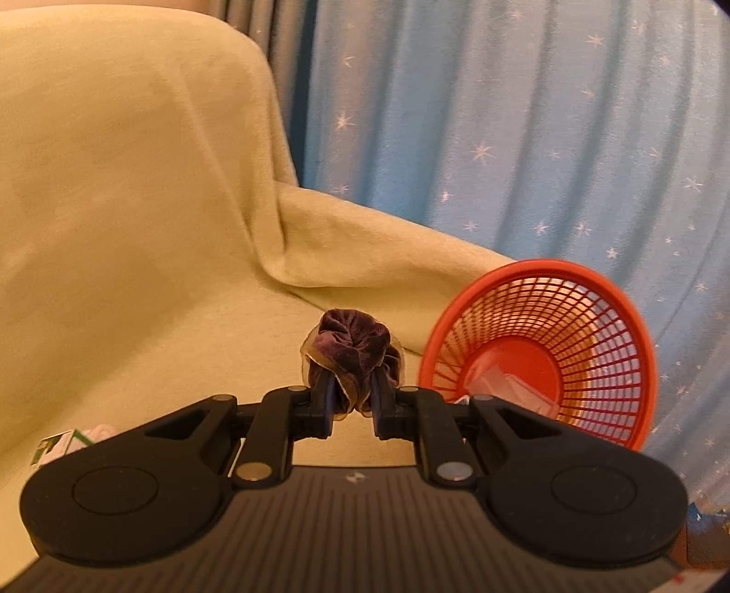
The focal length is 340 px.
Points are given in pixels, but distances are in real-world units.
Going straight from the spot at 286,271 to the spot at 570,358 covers 0.424 m.
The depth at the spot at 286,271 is 0.538 m.
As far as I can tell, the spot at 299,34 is 0.488 m from the camera.
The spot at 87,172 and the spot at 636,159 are 0.717 m apart.
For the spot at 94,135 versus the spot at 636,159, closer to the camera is the spot at 94,135.
